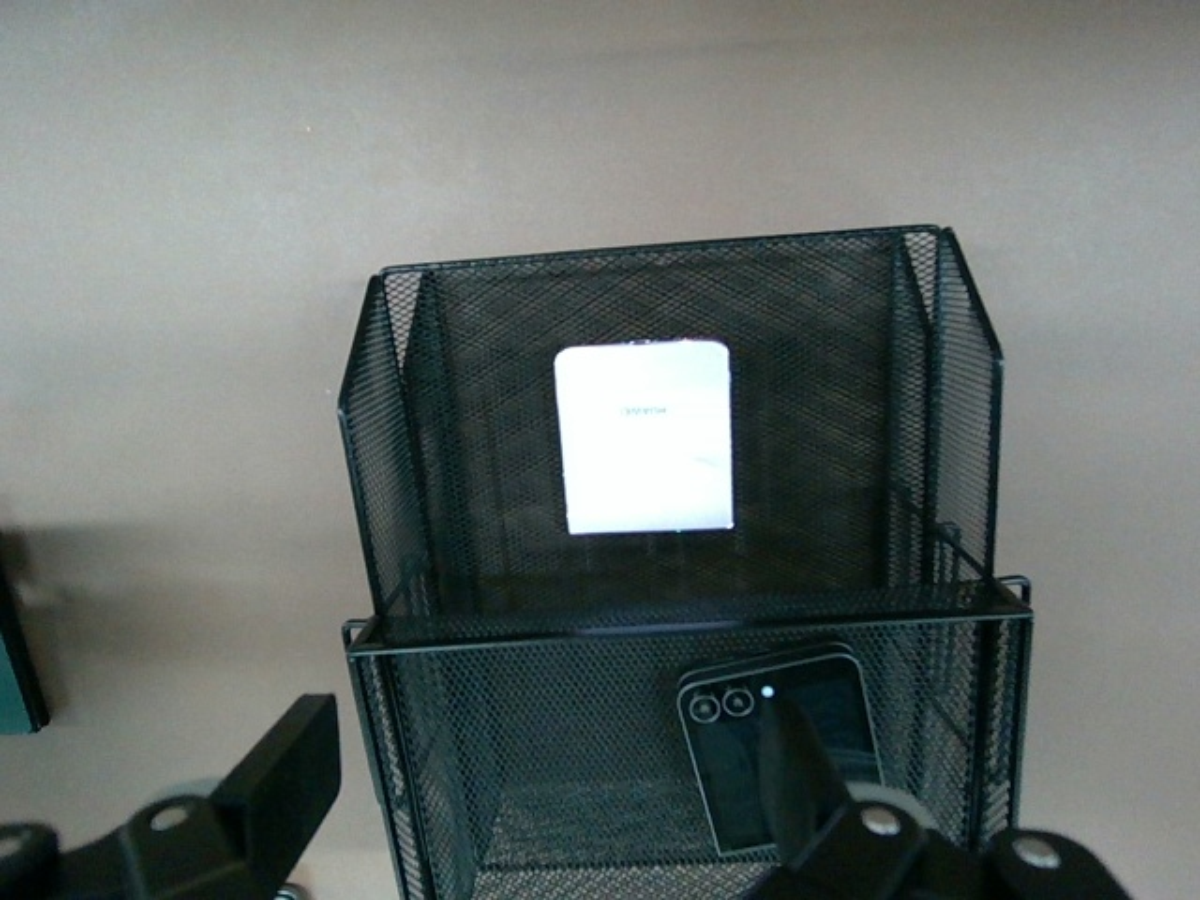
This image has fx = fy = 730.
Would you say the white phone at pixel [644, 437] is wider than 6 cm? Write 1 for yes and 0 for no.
1
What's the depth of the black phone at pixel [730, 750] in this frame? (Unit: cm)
28.6 cm
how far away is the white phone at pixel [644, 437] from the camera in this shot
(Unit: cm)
31.2 cm
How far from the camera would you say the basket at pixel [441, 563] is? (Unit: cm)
37.1 cm
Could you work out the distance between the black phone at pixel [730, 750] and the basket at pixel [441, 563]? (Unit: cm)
17.0 cm
